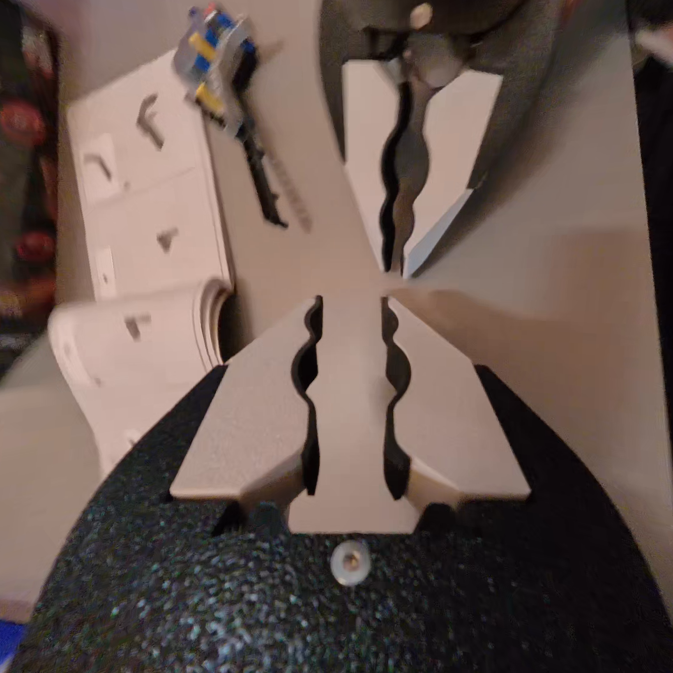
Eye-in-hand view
Operator: Are the camera and the big lego build at x=220, y=69 separated by more than 40 cm?
Options: Yes | No
Robot: No
Operator: Are the camera and pixel x=365, y=93 separated by more than 20 cm?
Options: Yes | No
Robot: No
Operator: Are the camera and pixel x=187, y=297 separated by more than 40 cm?
Options: No | Yes
Robot: No
Operator: Are the camera and pixel x=145, y=435 separated by more than 3 cm?
Options: Yes | No
Robot: Yes
Operator: Are the camera and pixel x=425, y=476 separated by more than 14 cm?
Options: No | Yes
Robot: No
Operator: Are the camera and pixel x=43, y=400 separated by more than 15 cm?
Options: Yes | No
Robot: Yes
